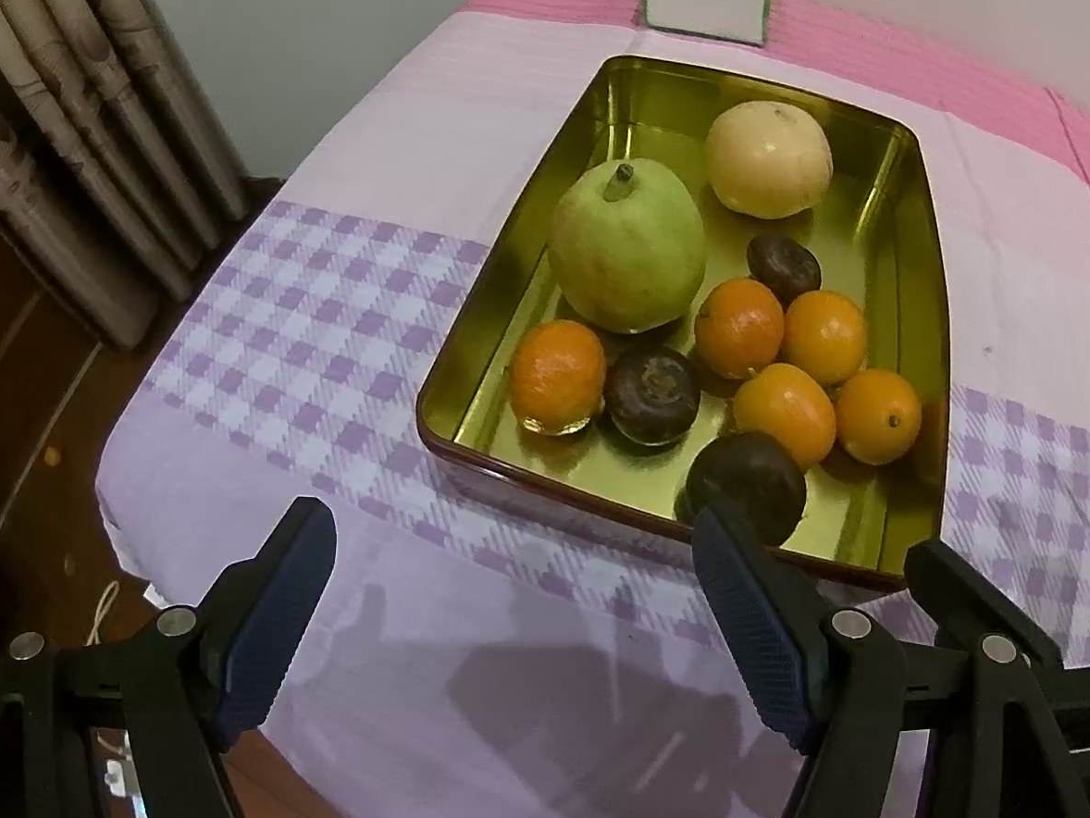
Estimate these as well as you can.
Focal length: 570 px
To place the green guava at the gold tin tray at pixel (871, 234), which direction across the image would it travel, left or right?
right
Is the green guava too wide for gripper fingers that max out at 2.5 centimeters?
yes
